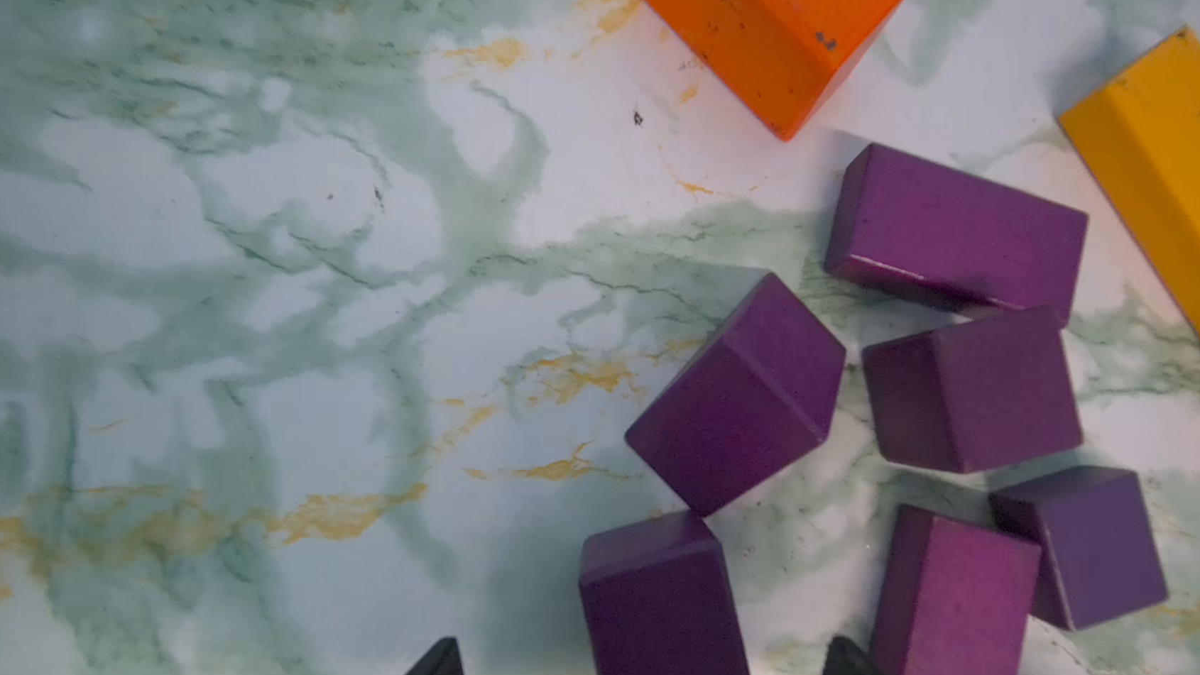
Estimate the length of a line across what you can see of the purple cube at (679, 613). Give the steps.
True size ≈ 3.0 cm
Opposite edges: (589, 634), (734, 602)
Size in pixels = √((734 − 589)² + (634 − 602)²) = 148 px
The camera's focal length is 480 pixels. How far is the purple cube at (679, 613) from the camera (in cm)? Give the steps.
Distance = focal length × true size ÷ size in pixels = 480 × 3.0 ÷ 148 = 9.7 cm
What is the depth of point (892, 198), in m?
0.117
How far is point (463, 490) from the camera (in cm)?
12.1
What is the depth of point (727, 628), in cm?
9.6
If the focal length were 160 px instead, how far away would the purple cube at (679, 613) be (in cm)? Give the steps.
Distance = focal length × true size ÷ size in pixels = 160 × 3.0 ÷ 148 = 3.2 cm
